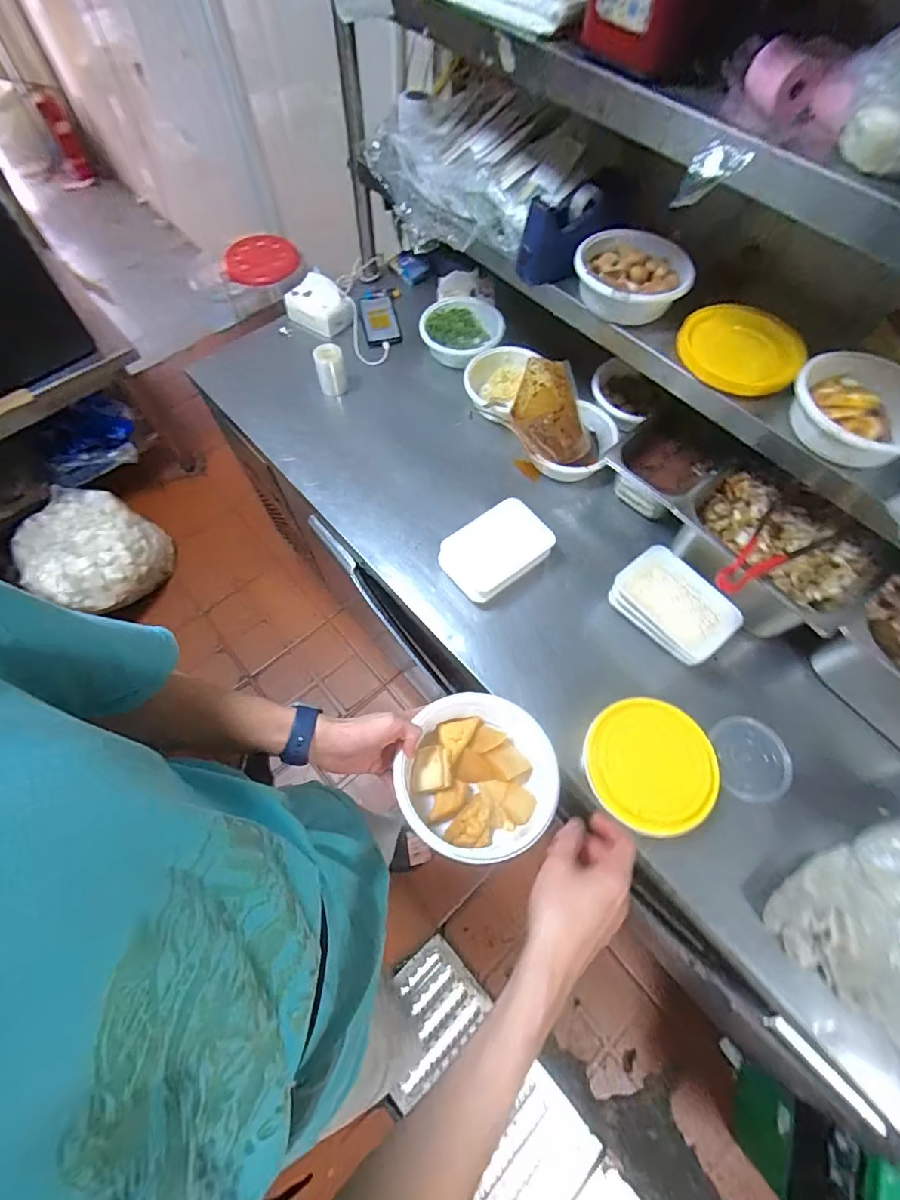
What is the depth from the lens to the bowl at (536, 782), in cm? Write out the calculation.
Edges: (475, 692), (475, 865)
Actual span parallel to the image plane ≈ 19.0 cm
Span in the image = 865 - 692 = 173 px
Focal length ≈ 500 px
Depth = focal length × actual span / span in the image = 500 × 19.0 / 173 = 54.9 cm
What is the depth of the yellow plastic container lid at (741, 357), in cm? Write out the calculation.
Edges: (674, 350), (807, 350)
Actual span parallel to the image plane ≈ 19.7 cm
Span in the image = 807 - 674 = 133 px
Depth = focal length × actual span / span in the image = 500 × 19.7 / 133 = 74.1 cm
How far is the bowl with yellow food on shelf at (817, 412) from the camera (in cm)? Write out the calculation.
Edges: (845, 351), (845, 468)
Actual span parallel to the image plane ≈ 15.7 cm
Span in the image = 468 - 351 = 117 px
Depth = focal length × actual span / span in the image = 500 × 15.7 / 117 = 67.1 cm
